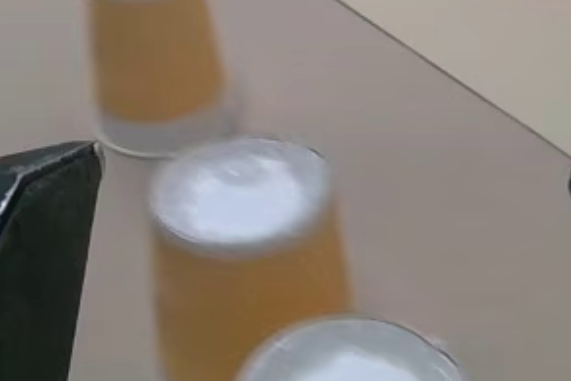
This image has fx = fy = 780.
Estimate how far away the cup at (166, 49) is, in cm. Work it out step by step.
Real span ~ 6.0 cm
Edges: (92, 62), (215, 42)
Apparent span = sqrt((215 - 92)**2 + (62 - 42)**2) = 125 px
Depth = focal length * real span / apparent span = 780 * 6.0 / 125 = 37.4 cm
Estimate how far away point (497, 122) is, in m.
0.398
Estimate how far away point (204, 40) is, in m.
0.377
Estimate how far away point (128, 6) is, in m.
0.348
